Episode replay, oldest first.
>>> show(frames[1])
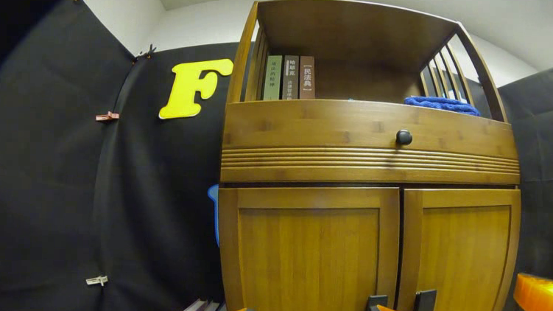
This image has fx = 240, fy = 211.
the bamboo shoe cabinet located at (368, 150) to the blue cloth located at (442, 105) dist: 28.2 centimetres.
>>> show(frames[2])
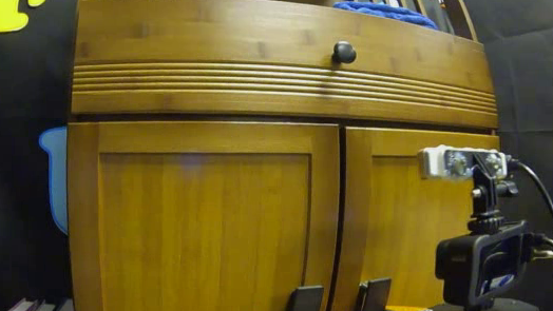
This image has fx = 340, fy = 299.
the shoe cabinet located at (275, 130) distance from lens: 34.6 centimetres.
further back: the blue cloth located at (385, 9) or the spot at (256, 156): The blue cloth located at (385, 9).
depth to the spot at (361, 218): 37.2 centimetres.
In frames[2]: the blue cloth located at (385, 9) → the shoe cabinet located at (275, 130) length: 35.9 centimetres.
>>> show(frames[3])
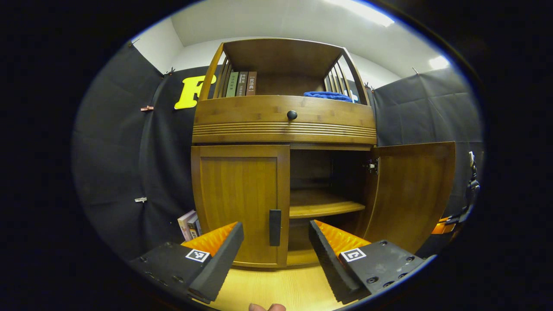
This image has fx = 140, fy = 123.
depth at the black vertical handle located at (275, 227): 32.8 centimetres.
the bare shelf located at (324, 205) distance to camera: 43.4 centimetres.
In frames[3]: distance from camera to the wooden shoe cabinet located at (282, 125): 36.3 centimetres.
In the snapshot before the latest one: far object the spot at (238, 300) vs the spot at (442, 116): The spot at (442, 116).
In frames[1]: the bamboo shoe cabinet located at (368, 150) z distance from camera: 34.8 centimetres.
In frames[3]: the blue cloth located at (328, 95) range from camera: 45.4 centimetres.
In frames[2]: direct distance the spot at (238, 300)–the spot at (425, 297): 27.1 centimetres.
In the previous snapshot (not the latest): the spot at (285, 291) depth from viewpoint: 35.0 centimetres.
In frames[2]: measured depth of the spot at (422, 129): 40.9 centimetres.
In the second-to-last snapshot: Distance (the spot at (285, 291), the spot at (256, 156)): 17.2 centimetres.
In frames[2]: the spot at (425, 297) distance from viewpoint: 40.7 centimetres.
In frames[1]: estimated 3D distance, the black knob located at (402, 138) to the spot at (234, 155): 26.4 centimetres.
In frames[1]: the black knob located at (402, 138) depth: 32.4 centimetres.
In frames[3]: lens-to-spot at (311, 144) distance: 37.1 centimetres.
